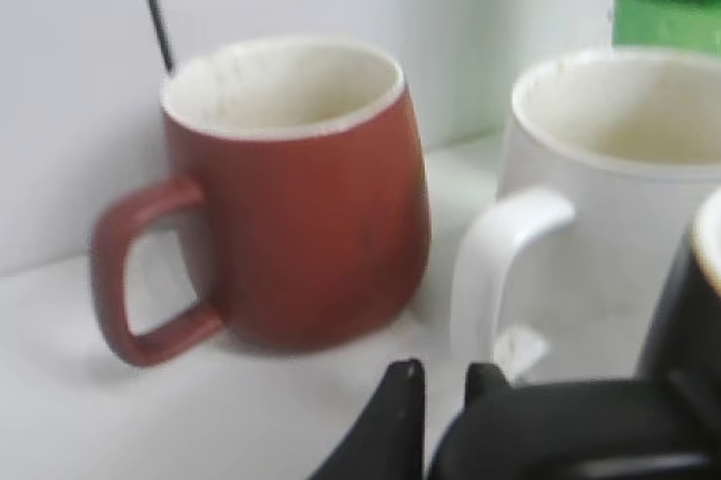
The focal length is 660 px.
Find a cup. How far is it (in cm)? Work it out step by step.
Position in the image: (298, 180)
Opposite edges: (105, 212), (424, 180)
Apparent size = sqrt((424 - 105)^2 + (212 - 180)^2) = 321 px
True size ≈ 9.9 cm
Distance = focal length * true size / apparent size = 660 * 9.9 / 321 = 20.4 cm
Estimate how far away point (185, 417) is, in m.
0.210
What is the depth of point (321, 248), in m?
0.205
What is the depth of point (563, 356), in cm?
19.8
